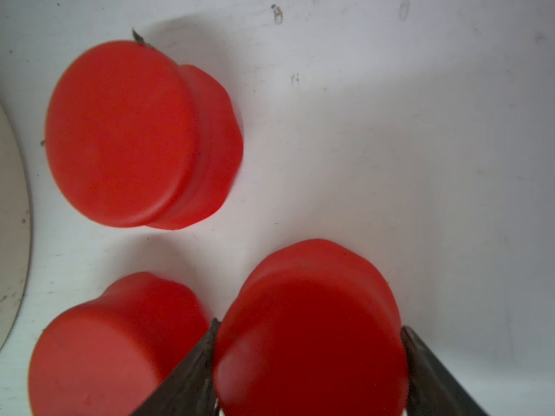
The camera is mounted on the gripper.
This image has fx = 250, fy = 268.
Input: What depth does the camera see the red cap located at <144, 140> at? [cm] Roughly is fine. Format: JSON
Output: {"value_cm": 9}
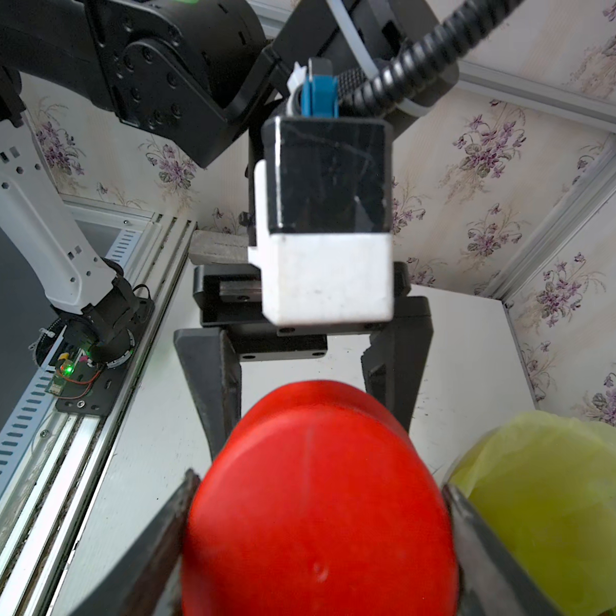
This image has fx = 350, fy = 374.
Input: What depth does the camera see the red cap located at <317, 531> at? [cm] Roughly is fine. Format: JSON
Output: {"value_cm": 7}
